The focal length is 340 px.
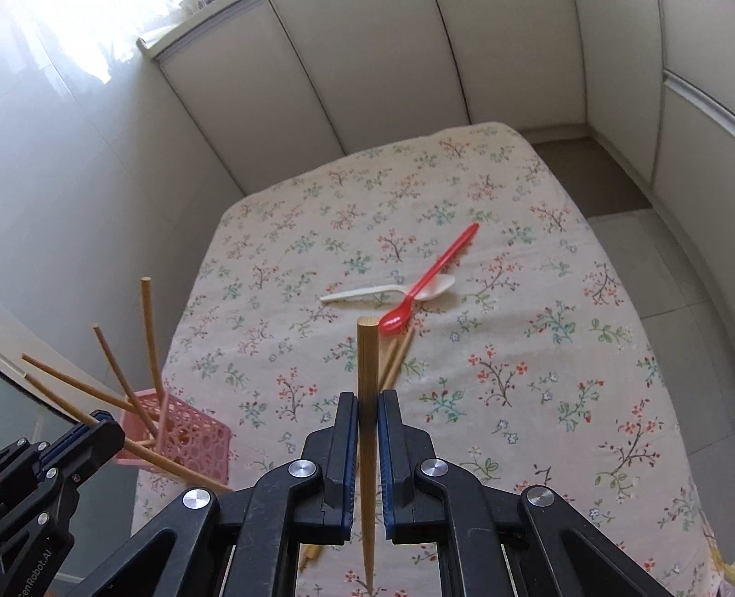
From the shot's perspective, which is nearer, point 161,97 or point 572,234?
point 572,234

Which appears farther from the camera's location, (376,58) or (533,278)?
(376,58)

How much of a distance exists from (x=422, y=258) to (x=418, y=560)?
0.300 m

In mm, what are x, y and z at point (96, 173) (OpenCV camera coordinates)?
(-581, -292, 514)

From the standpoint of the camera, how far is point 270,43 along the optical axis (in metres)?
0.658

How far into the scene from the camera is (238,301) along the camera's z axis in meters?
0.446

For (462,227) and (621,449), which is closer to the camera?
(621,449)

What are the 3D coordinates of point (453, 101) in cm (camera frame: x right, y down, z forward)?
(23.1, -57.4, 79.5)

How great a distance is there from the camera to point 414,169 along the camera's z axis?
1.563 ft

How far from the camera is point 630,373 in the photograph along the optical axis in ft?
0.720

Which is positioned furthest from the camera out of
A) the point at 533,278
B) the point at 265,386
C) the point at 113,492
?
the point at 113,492

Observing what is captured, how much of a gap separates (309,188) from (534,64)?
724 mm

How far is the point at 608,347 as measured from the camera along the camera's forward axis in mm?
240

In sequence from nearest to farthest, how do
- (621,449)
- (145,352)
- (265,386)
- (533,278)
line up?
(621,449) < (533,278) < (265,386) < (145,352)

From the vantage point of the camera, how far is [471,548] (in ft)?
0.137

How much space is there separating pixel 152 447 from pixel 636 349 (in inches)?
17.55

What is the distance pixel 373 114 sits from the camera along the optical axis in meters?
0.840

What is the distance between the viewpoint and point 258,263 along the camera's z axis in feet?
1.574

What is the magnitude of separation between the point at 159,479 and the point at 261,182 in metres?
0.956

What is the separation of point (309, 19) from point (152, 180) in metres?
0.561

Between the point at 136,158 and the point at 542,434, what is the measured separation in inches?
36.34

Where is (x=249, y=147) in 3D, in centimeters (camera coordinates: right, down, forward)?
(-36.7, -50.1, 92.2)

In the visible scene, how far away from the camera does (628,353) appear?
0.750 feet
